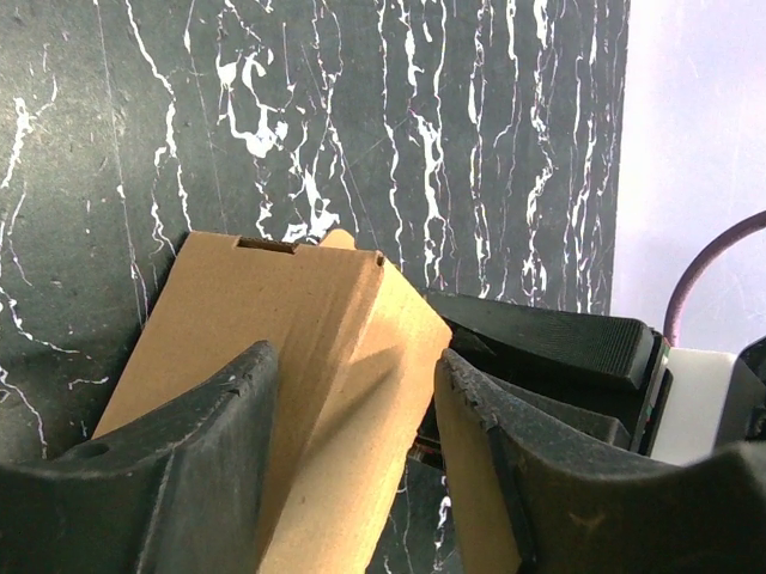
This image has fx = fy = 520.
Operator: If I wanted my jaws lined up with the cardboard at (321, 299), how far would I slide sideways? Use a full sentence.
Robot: For the fingers to line up with the cardboard at (321, 299), the hand should shift 0.4 inches left.
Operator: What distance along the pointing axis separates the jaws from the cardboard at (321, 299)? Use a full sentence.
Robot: Moving straight along its axis, the tool tip reaches the level of the cardboard at (321, 299) after 0.4 inches.
